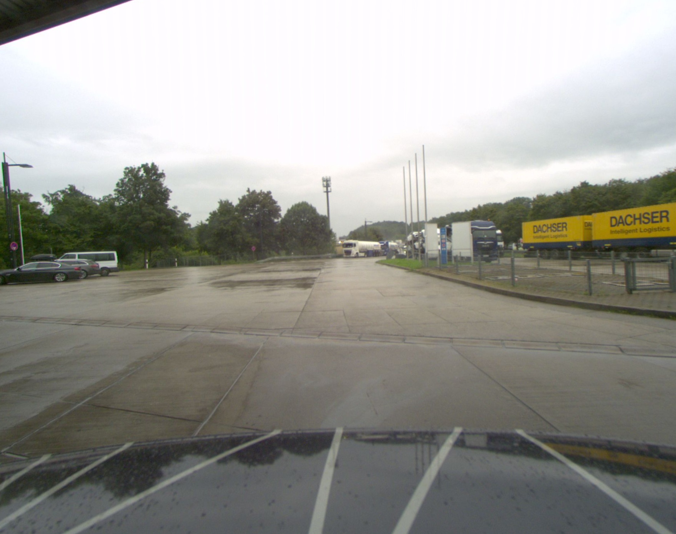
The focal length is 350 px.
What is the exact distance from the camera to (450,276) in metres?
16.5

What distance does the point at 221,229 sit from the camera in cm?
5406

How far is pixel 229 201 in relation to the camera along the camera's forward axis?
2189 inches

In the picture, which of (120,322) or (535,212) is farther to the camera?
(535,212)

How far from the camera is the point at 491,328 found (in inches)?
277

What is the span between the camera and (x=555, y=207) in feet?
176

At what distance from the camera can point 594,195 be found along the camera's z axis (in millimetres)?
48672

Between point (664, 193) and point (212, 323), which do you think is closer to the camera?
point (212, 323)

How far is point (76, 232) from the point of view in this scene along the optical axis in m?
38.4

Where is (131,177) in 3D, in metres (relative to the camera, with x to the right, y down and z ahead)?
(-25.61, -11.11, 43.11)

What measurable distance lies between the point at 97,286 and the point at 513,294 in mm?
20444

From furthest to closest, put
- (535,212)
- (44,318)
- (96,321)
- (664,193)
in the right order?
(535,212)
(664,193)
(44,318)
(96,321)

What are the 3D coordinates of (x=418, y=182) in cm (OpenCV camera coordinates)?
(721, -763, 3116)

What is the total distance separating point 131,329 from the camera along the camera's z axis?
7873 millimetres

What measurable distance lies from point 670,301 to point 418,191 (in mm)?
24145

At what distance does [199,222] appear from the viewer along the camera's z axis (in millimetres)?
57936

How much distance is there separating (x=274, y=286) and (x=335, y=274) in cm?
666

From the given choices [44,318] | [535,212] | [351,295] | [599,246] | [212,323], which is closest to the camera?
[212,323]

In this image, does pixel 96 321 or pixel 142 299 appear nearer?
pixel 96 321

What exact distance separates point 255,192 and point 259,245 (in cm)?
930

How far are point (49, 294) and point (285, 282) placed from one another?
10591mm

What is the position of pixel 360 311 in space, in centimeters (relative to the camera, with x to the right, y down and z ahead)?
(58, 116, 940)

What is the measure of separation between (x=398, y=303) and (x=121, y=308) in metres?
8.55
